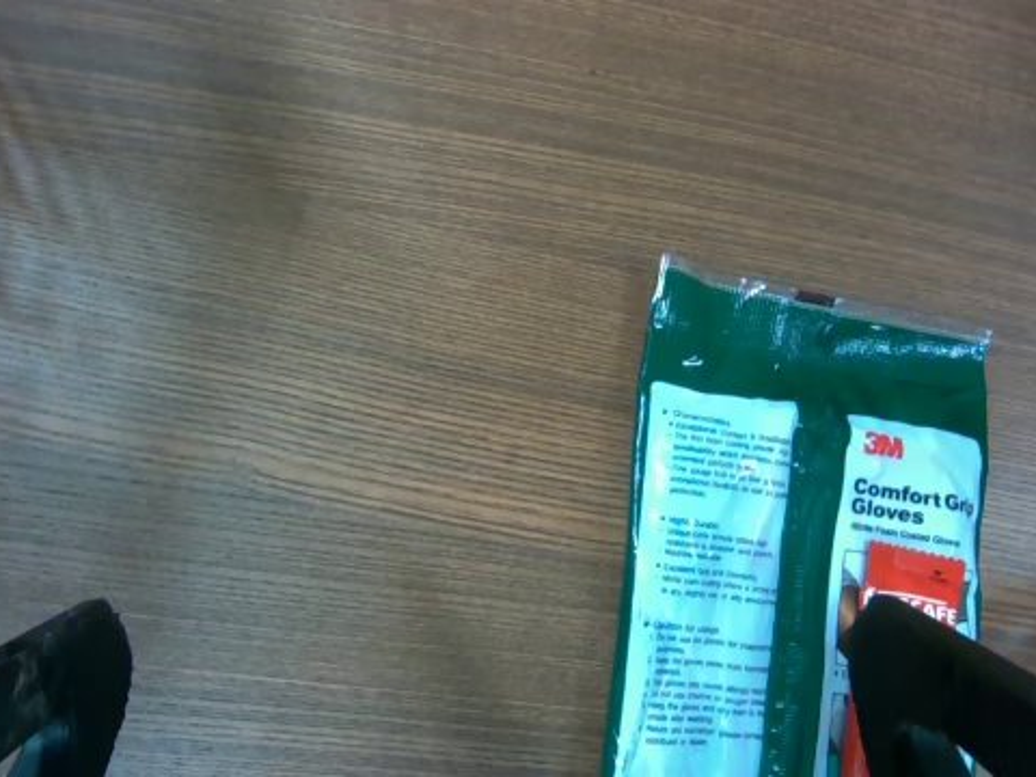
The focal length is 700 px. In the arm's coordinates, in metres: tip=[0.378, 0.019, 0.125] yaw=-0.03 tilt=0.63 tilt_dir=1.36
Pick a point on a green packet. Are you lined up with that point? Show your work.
Green packet: pixel (810, 400)
Going straight down, the gripper lands at: (437, 562)
Offset right in the picture ≈ 0.128 m
Offset up in the picture ≈ 0.055 m
Picture right, in the arm's axes = (cos(yaw), sin(yaw)) = (cos(-0.03), sin(-0.03)) = (1.000, -0.030)
Picture up, in the arm's axes = (-sin(yaw), cos(yaw)) = (0.030, 1.000)
Move = offset right × picture right + offset up × picture up = 0.128 × (1.000, -0.030) + 0.055 × (0.030, 1.000) = (0.130, 0.051) m
Goal = tip + move = (0.378, 0.019) + (0.130, 0.051) = (0.508, 0.070) m
Distance to move = √(0.130² + 0.051²) = 0.140 m
Lined up (within 0.02 m)? 0.140 ≥ 0.02, so no
